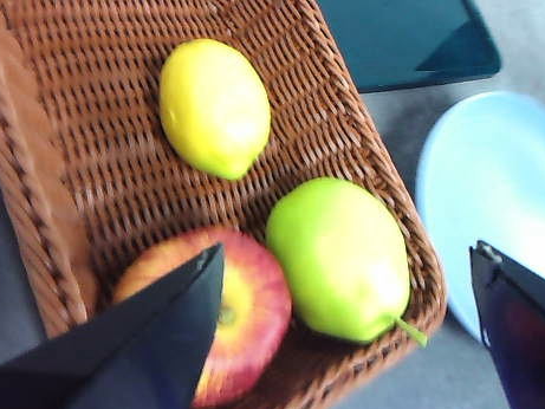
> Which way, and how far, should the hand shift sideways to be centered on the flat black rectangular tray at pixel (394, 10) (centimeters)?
Roughly 4.2 centimeters right for the flat black rectangular tray at pixel (394, 10).
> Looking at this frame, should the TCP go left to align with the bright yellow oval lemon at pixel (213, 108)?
Yes
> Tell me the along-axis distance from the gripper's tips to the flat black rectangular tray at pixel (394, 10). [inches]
15.7 inches along the approach axis.
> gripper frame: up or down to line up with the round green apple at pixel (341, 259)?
In gripper coordinates, pointing straight at the round green apple at pixel (341, 259) requires the gripper to move down.
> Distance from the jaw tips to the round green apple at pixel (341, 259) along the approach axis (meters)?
Around 0.106 meters forward.
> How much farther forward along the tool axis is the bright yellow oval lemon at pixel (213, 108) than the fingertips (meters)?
About 0.149 meters.
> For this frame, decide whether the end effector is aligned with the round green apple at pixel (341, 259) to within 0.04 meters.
No
